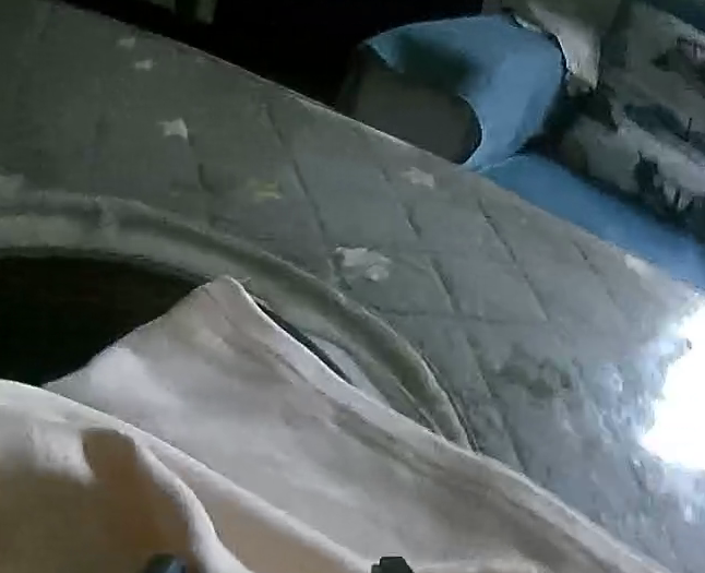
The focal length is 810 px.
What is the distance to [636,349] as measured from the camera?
0.38 meters

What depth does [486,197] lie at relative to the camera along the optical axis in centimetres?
48.5

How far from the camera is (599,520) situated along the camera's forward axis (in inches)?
10.89

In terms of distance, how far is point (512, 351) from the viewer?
1.161 feet

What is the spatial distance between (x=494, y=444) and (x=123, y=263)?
174mm

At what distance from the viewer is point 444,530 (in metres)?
0.26

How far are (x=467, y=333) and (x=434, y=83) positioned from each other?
3.043 ft

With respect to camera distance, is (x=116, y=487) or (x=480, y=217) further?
(x=480, y=217)

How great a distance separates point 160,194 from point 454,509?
0.22 m

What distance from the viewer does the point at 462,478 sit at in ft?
0.92

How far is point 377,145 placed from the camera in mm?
512

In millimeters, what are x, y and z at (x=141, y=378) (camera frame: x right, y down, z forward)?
(-73, 31, 272)

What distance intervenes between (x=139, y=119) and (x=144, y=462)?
34.7 cm

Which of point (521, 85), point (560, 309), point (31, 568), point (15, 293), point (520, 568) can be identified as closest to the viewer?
point (31, 568)

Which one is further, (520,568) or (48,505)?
(520,568)

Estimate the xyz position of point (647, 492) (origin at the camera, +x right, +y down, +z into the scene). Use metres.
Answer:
(0.117, 0.077, 0.295)

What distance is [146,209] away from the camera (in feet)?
1.26

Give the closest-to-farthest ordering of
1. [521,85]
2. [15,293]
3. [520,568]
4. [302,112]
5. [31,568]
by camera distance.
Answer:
[31,568], [520,568], [15,293], [302,112], [521,85]

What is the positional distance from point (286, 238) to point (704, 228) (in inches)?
48.54

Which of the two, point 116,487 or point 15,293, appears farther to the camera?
point 15,293

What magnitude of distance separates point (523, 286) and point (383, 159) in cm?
13.8

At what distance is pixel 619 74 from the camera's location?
5.246 ft

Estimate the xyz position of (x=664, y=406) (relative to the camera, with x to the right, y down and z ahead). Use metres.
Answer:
(0.142, 0.051, 0.347)
